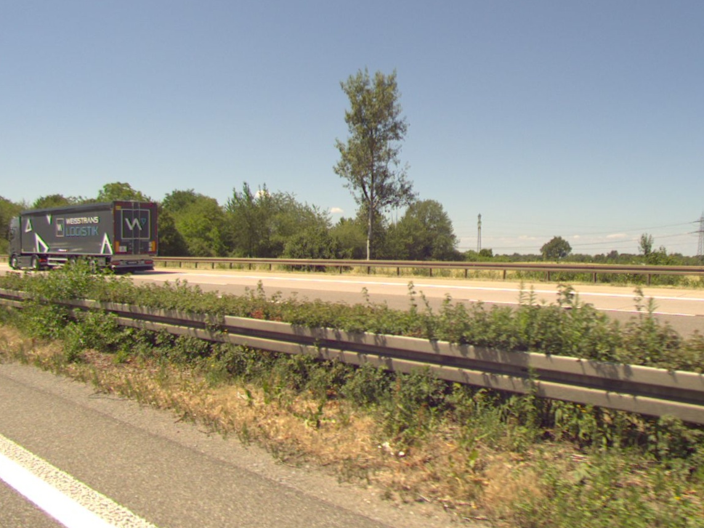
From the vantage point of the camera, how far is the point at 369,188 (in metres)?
38.1

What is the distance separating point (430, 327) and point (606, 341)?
3.35 metres

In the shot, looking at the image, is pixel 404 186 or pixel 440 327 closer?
pixel 440 327

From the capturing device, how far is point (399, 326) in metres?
12.2

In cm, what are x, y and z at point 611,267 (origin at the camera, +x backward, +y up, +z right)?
(-2172, -12, 949)

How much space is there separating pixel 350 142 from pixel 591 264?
55.2 feet

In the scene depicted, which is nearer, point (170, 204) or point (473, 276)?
point (473, 276)

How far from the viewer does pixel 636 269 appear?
2115cm

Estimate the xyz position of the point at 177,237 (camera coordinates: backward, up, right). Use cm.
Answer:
(-3499, 146, -956)

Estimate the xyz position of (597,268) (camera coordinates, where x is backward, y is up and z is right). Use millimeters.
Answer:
(-22193, -182, 9117)

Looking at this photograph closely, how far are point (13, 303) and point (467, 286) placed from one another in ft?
51.4

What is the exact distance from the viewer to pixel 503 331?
11113 mm

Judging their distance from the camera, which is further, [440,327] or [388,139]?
[388,139]

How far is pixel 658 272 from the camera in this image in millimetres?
20661

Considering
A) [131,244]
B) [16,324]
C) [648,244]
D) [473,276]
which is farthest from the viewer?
[131,244]

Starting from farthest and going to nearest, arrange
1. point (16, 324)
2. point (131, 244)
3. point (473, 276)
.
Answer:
point (131, 244) > point (473, 276) > point (16, 324)

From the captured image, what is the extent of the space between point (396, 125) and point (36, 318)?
27037 millimetres

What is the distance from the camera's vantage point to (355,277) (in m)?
30.7

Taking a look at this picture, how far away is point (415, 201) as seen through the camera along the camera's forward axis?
3703 cm

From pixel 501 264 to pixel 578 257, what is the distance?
330 cm

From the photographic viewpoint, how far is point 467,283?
25.0m

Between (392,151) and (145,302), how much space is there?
97.5 ft

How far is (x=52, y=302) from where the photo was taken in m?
10.2
